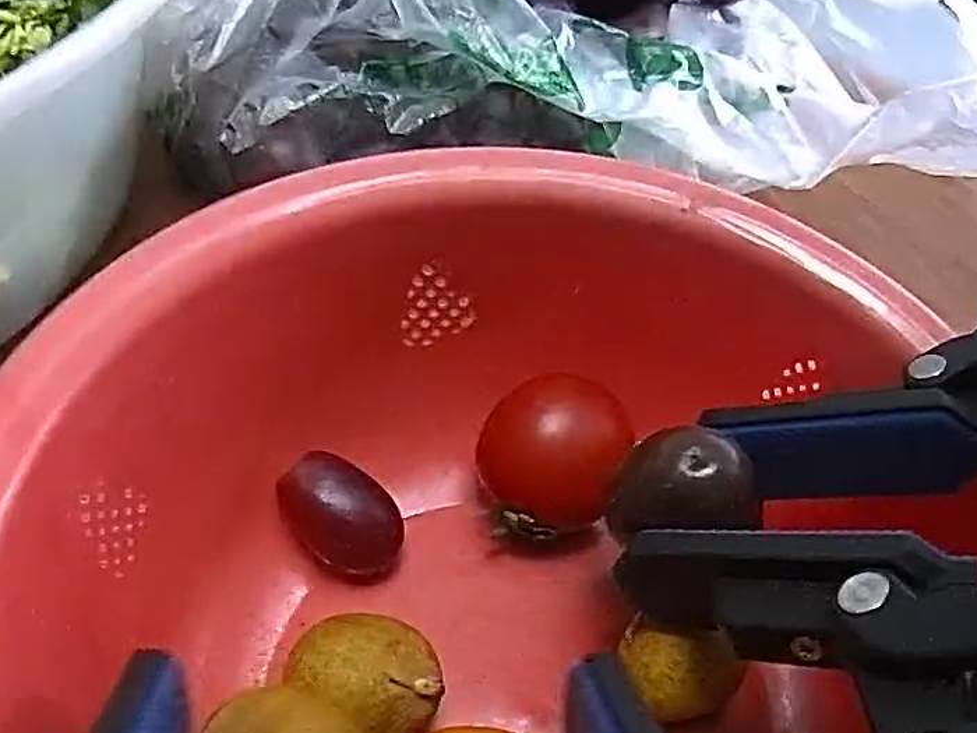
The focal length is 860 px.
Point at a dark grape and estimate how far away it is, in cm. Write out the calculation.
Location: (339, 513)
Endpoints: (289, 466), (393, 570)
Span in pixels = sqrt((393 - 289)**2 + (570 - 466)**2) = 147 px
True span ~ 2.9 cm
Distance from the camera = focal length * true span / span in pixels = 860 * 2.9 / 147 = 17.0 cm
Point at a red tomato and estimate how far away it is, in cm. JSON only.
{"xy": [556, 454], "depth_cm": 16.3}
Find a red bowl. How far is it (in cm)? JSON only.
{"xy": [542, 175], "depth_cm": 16.3}
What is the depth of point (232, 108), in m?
0.212
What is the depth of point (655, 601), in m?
0.135
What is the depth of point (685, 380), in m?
0.173
